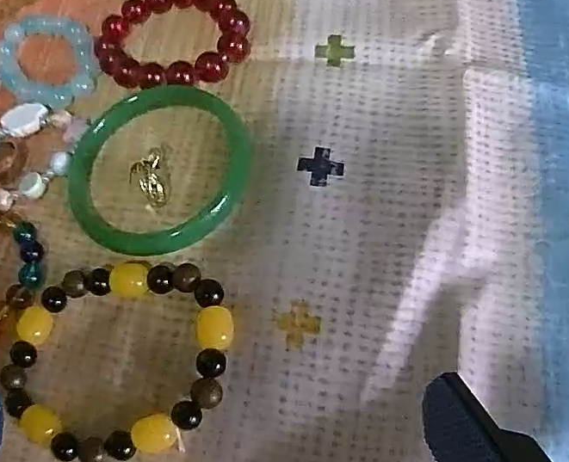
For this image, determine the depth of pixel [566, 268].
0.165 m

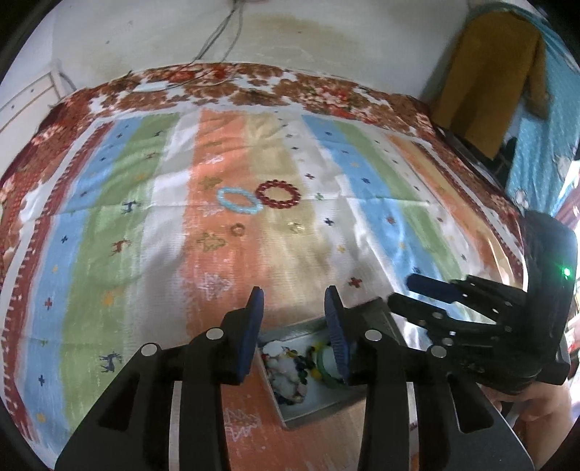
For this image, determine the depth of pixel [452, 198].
0.579 m

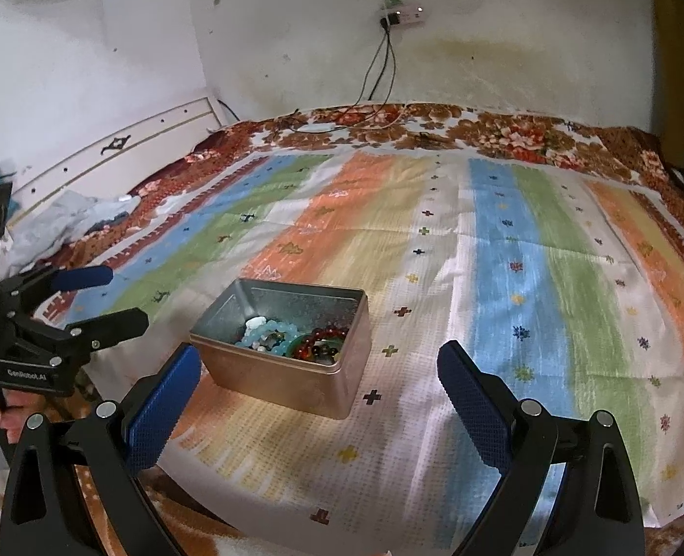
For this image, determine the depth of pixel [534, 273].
0.344 m

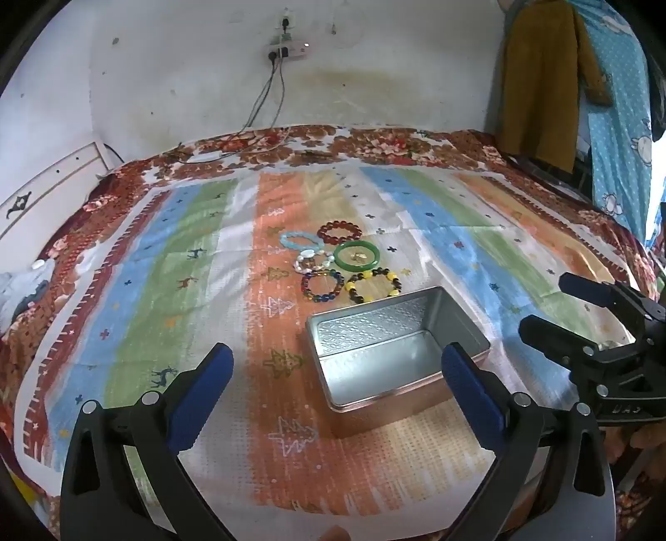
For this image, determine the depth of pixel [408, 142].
0.965 m

